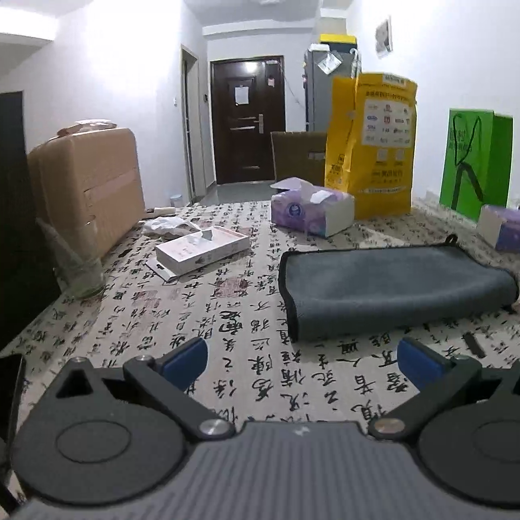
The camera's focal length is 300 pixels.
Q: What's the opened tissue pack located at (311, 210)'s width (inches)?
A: around 3.6 in
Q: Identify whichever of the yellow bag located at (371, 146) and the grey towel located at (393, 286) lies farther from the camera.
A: the yellow bag
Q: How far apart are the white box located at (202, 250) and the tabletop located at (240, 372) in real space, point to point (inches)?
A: around 9.4 in
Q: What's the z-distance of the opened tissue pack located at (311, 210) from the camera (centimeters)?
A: around 51.4 cm
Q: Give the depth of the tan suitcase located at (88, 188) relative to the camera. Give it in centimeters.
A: around 38.7 cm
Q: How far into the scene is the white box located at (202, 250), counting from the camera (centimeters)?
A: around 43.3 cm
